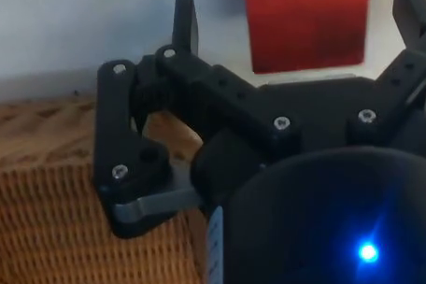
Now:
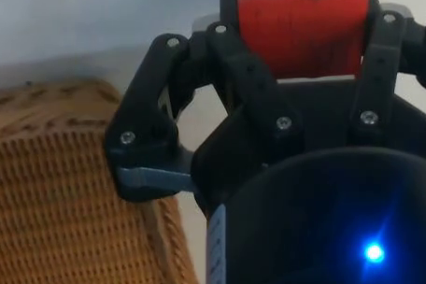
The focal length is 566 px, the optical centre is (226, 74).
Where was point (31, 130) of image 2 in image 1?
[80, 154]
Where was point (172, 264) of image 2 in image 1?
out of view
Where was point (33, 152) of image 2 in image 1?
[76, 168]
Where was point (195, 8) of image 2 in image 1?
hidden
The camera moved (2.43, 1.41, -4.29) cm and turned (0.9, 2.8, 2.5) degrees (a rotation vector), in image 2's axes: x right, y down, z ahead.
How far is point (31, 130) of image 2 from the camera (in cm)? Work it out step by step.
Same point in image 1: (80, 154)
Lens distortion: small
With the camera's turn undone = (80, 154) rotated by (-0.9, -2.8, -2.5) degrees = (54, 171)
Disparity in y = 171 - 130 = 41 px
Pixels from centre = 171 - 74 = 97 px
Depth = (focal length * move down - pixels from centre * move ahead) / disparity = (566 * 1.41 - 97 * (-4.29)) / 41 = (798.06 - (-416.13)) / 41 = 1214.19 / 41 = 29.6 cm
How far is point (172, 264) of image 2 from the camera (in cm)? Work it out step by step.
Same point in image 1: out of view, so can't triangulate
Estimated depth: about 37.3 cm
